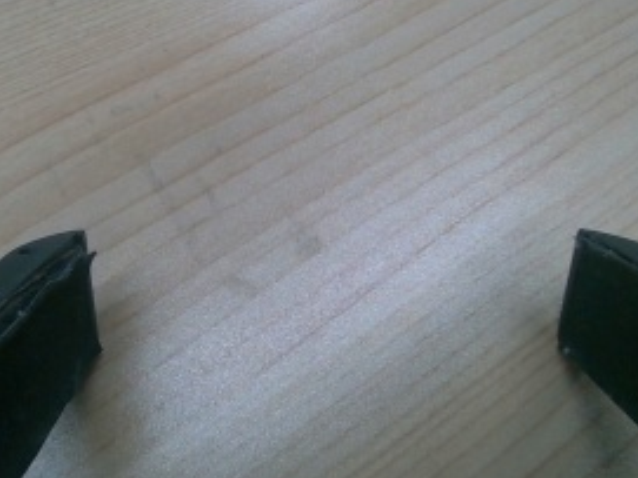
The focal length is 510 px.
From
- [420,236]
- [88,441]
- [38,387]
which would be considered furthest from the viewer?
[420,236]

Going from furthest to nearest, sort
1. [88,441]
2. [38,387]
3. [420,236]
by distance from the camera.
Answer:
[420,236], [88,441], [38,387]

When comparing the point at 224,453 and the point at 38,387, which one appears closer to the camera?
the point at 38,387

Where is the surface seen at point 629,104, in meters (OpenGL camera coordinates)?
(0.076, 0.033, -0.131)

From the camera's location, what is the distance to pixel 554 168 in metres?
0.122

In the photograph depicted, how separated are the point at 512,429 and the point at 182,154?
0.088 m

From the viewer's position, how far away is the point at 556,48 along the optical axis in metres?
0.138

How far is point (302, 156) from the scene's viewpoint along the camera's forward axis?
118mm

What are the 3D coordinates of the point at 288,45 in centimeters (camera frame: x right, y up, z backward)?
(-0.8, 5.1, -13.2)

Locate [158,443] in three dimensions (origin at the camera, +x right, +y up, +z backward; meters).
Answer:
(-0.029, -0.037, -0.091)

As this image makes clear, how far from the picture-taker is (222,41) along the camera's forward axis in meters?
0.132

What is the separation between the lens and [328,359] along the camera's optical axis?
0.100 m

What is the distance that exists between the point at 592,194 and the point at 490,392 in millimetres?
52

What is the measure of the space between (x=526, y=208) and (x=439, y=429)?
0.052 metres

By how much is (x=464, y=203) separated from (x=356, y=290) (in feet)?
0.106

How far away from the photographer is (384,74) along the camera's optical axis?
0.130 meters

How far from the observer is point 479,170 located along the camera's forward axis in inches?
4.73

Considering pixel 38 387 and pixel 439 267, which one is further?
pixel 439 267

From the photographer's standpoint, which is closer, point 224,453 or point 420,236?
point 224,453

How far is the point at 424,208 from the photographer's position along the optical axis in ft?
0.377

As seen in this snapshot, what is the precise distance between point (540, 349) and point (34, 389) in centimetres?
9.0

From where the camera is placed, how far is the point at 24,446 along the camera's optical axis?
0.066 meters

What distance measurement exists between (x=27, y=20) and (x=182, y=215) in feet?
0.254
